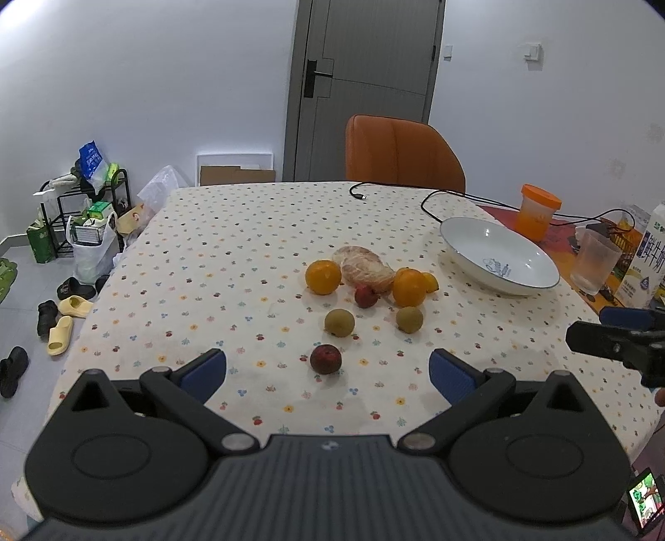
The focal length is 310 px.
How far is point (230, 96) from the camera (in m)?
1.449
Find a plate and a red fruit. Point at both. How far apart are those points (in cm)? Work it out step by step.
Plate: at (490, 252), depth ≈ 47.1 cm
Red fruit: at (326, 357), depth ≈ 24.4 cm
Difference across the image ≈ 29.3 cm
Depth difference = 47.1 - 24.4 = 22.7 cm
Total distance = √(difference across the image² + depth difference²) = √(29.3² + 22.7²) = 37.1 cm
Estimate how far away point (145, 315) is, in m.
0.277
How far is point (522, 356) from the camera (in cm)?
28.6
